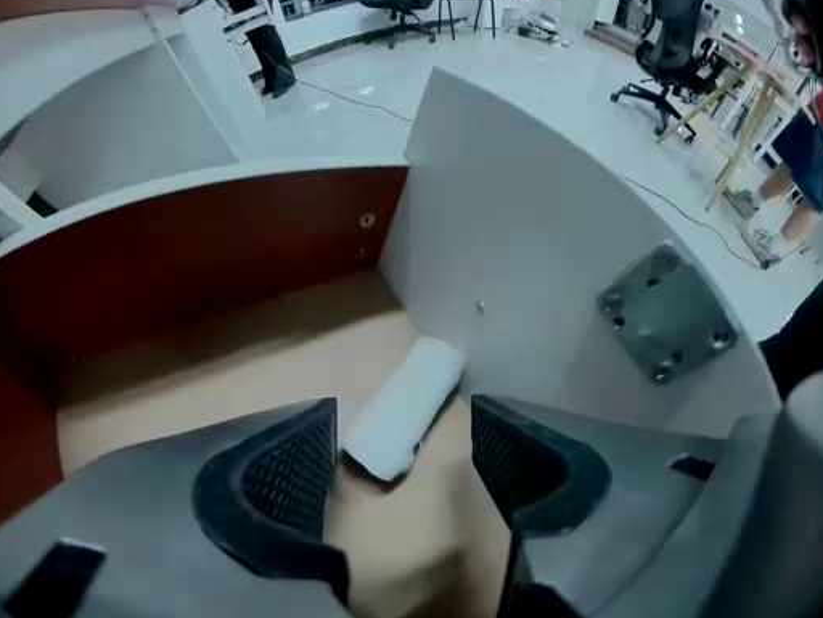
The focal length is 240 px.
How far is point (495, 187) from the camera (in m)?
0.112
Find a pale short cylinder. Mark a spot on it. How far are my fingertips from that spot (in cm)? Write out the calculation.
Where the fingertips would meet: at (422, 393), depth ≈ 11.0 cm
Pale short cylinder: at (407, 404), depth ≈ 13.1 cm
Ahead = object depth - fingertip depth = 13.1 - 11.0 = 2.1 cm
Right of the fingertips ≈ -0.7 cm
Down from the fingertips ≈ 1.8 cm
Straight-line distance = sqrt(ahead^2 + right^2 + down^2) = sqrt(2.1^2 + (-0.7)^2 + 1.8^2) = 2.9 cm
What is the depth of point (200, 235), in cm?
10.3
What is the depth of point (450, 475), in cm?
13.1
